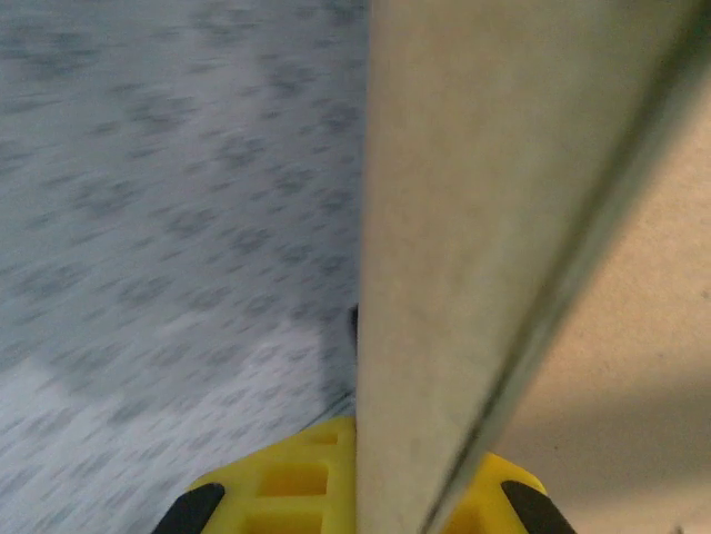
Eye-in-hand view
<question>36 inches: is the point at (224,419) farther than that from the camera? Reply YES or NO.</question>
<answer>NO.</answer>
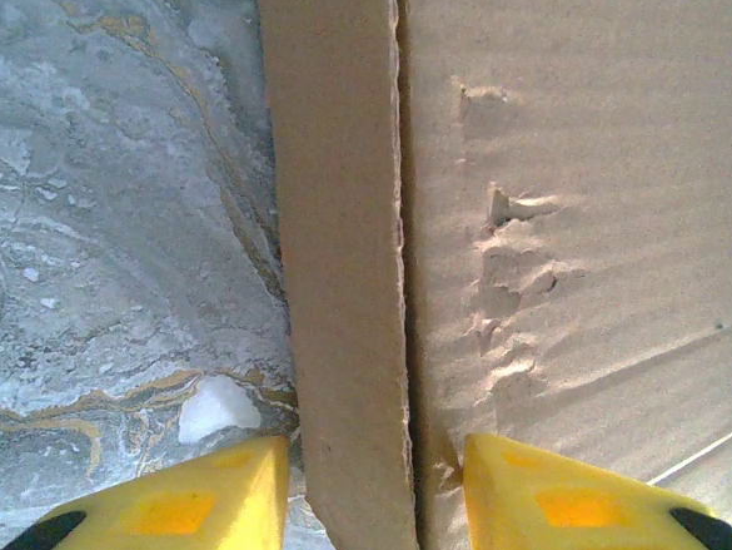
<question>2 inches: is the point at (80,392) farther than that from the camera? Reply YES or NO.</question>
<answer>YES.</answer>
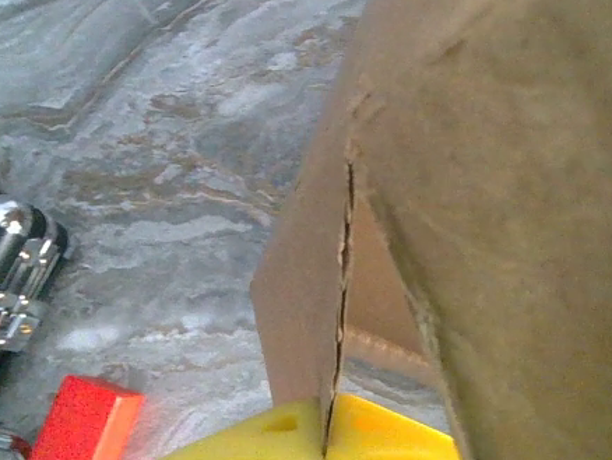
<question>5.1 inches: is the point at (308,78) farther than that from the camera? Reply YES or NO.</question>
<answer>YES.</answer>
